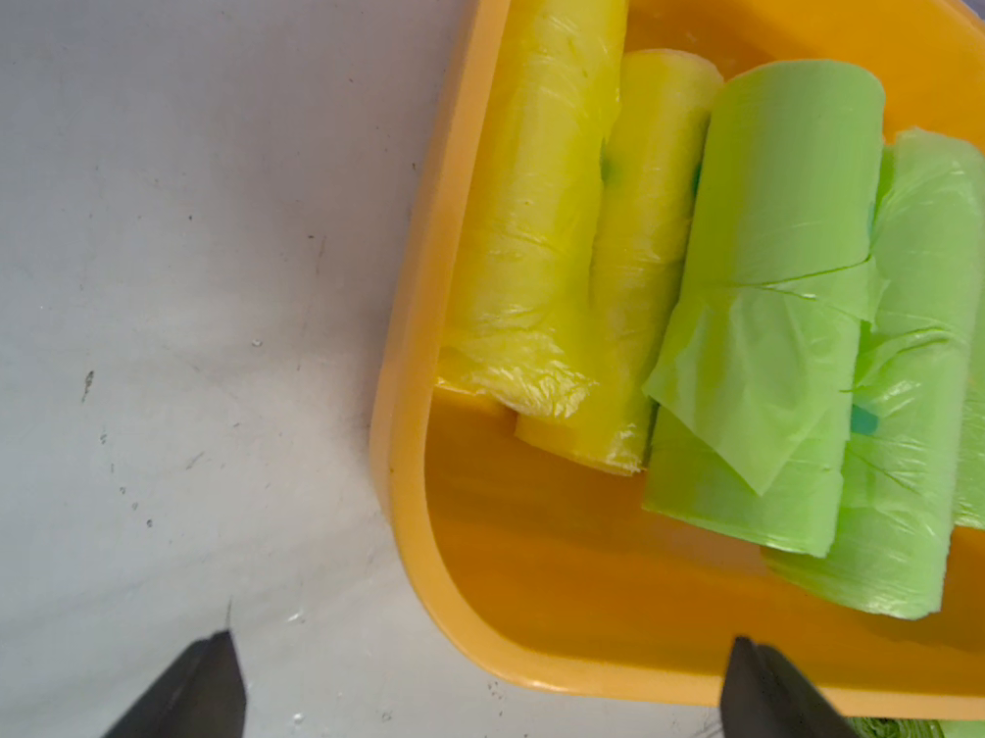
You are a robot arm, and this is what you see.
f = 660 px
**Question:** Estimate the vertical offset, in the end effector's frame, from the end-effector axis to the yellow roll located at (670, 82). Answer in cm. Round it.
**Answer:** 5 centimeters up.

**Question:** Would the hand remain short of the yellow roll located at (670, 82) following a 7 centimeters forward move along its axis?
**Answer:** Yes.

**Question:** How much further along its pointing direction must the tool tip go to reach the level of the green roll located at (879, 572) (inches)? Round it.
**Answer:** 3 inches.

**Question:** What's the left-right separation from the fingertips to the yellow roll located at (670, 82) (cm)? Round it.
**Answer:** 5 centimeters right.

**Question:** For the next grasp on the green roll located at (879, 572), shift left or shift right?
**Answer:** Right.

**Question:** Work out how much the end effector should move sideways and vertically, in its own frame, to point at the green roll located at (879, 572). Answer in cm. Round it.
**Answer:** 10 centimeters right; 6 centimeters down.

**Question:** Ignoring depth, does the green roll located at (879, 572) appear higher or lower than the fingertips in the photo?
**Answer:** Higher.

